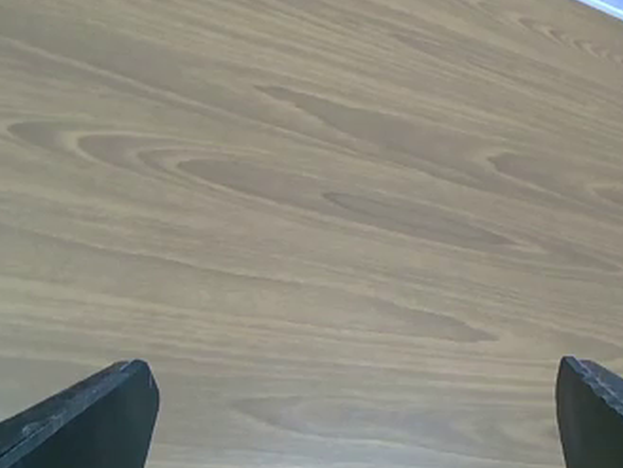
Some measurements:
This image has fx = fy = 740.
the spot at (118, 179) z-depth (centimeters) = 43.9
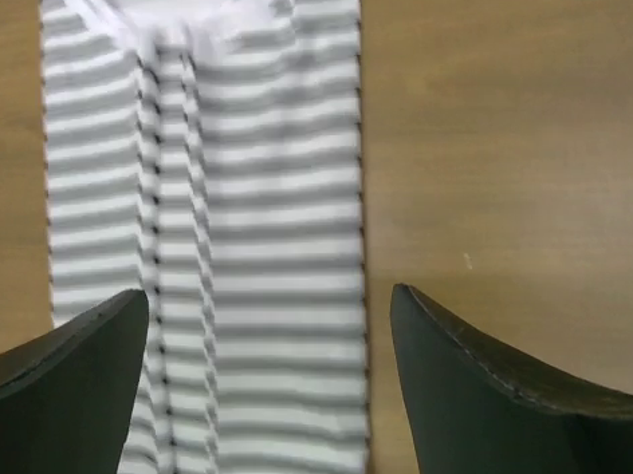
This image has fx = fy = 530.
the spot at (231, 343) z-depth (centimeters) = 30.0
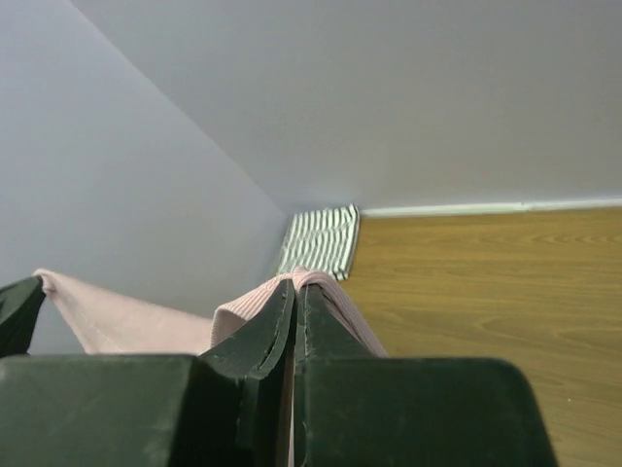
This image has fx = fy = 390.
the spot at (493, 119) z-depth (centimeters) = 59.8
